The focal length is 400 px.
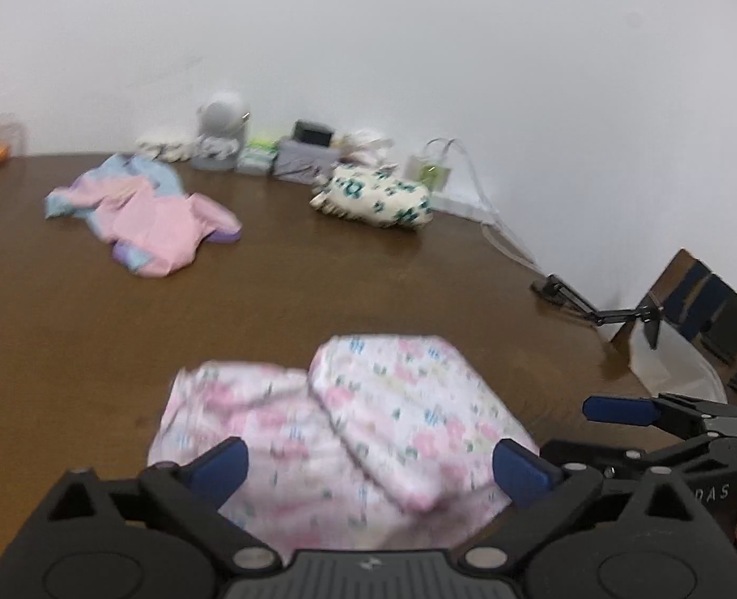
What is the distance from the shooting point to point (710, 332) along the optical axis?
2.063 feet

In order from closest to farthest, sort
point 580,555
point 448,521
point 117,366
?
1. point 580,555
2. point 448,521
3. point 117,366

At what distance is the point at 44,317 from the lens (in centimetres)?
22.6

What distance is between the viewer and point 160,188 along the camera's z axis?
0.410 m

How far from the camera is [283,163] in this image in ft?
2.033

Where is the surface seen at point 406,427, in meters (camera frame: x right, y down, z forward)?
(0.021, 0.068, 0.204)

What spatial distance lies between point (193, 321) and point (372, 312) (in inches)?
6.21

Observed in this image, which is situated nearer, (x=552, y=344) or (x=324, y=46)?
(x=552, y=344)

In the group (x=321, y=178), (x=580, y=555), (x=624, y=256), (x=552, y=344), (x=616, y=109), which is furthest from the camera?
(x=624, y=256)

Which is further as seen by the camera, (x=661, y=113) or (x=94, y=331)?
(x=661, y=113)

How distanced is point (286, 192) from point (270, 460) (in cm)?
46.8

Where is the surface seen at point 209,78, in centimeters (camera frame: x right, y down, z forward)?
(-26.9, -38.8, 56.4)

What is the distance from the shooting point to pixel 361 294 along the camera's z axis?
0.382m

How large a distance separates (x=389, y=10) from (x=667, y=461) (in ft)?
2.398

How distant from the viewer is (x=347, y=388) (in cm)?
21.3

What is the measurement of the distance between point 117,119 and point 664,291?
120.2 centimetres

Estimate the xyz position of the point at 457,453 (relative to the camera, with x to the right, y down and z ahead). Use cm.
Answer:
(4.9, 8.4, 20.3)

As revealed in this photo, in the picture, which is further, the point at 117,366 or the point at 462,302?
the point at 462,302

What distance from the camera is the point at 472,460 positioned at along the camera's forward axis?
203 mm

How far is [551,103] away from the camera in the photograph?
700mm

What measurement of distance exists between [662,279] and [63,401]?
3.512ft

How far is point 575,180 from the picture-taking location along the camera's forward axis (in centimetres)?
81.4

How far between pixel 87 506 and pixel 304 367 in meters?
0.210
